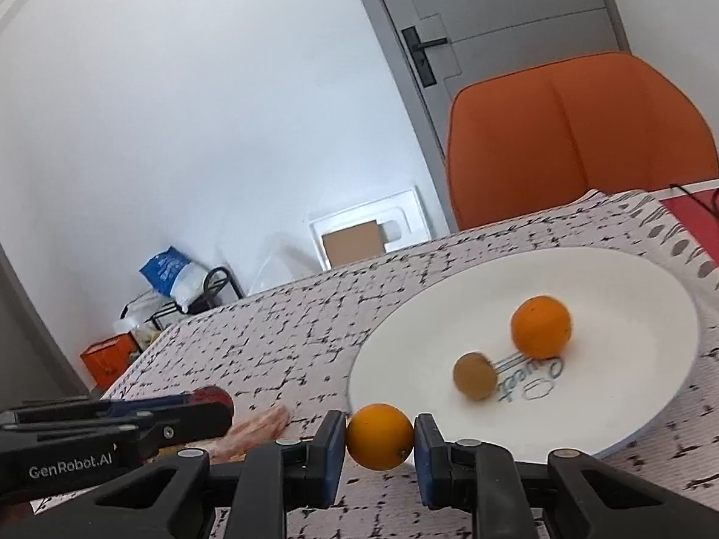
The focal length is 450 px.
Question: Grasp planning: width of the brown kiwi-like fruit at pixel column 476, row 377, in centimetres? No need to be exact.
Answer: 3 centimetres wide.

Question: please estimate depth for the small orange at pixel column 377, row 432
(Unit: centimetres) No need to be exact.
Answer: 13 centimetres, roughly.

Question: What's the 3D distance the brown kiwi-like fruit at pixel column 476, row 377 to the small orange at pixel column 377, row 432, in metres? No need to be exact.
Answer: Around 0.13 metres, point to point.

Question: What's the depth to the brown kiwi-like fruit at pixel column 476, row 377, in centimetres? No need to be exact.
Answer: Its depth is about 25 centimetres.

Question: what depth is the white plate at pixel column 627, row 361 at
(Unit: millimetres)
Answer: Roughly 225 millimetres.

